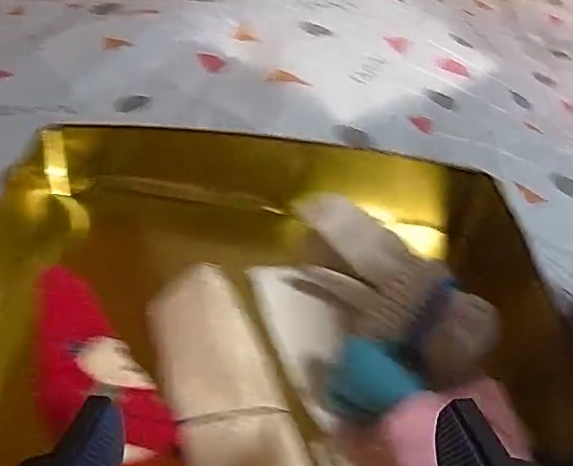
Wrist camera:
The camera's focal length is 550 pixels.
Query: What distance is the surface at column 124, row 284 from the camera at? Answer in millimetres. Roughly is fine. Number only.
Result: 288
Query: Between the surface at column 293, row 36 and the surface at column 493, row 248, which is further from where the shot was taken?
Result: surface at column 293, row 36
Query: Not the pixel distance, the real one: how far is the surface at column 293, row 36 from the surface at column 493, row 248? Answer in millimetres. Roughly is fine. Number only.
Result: 308
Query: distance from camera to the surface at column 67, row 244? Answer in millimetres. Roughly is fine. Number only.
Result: 303
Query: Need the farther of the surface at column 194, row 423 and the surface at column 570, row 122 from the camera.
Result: surface at column 570, row 122
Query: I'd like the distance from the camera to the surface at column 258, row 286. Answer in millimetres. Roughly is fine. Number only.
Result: 286
